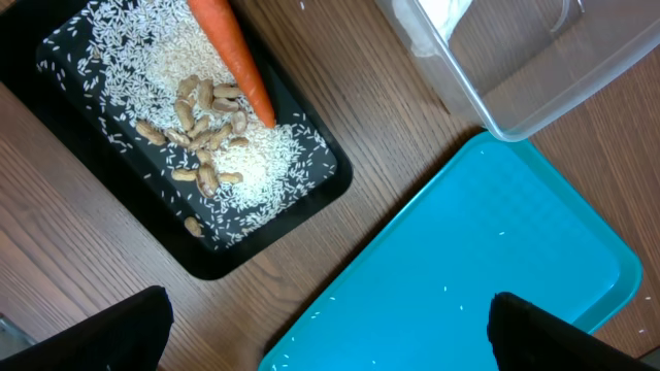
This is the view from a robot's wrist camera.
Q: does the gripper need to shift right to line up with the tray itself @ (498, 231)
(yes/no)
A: Yes.
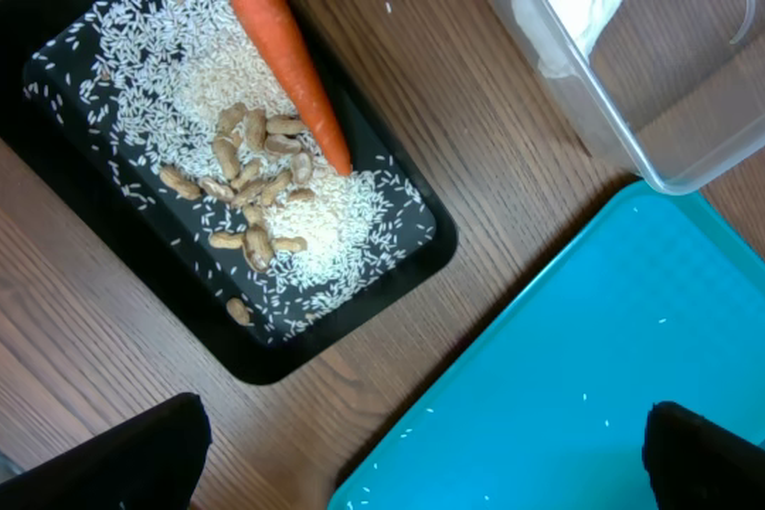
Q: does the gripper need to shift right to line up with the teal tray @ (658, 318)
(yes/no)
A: Yes.
